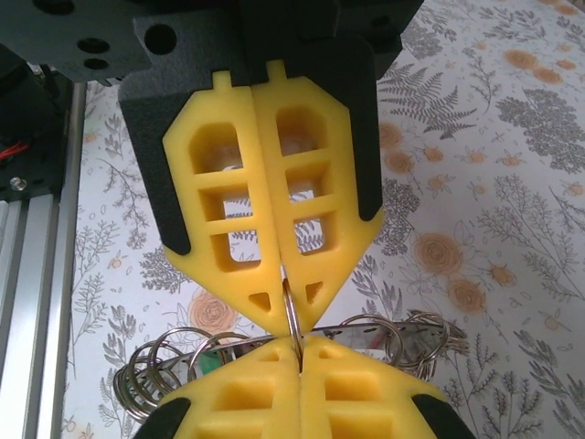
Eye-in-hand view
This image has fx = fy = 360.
### Compute the norm of the vector from the spot at pixel (547, 133) to the spot at pixel (50, 315). In millimetres, please.
514 mm

### Which is nearer to us in this shot, the spot at pixel (54, 77) or the spot at pixel (271, 267)?
the spot at pixel (271, 267)

### How far is it from the spot at pixel (271, 267) over to the spot at pixel (392, 159) (millimetres)?
311 mm

### What's the camera depth reading for the spot at pixel (547, 133) (millimetres)?
385 mm

### Depth check: is the spot at pixel (331, 202) in front of the spot at pixel (392, 159) from the camera's point of view?
yes

### How far is the spot at pixel (50, 315) from where the picture was taken (millimetres)?
286 mm

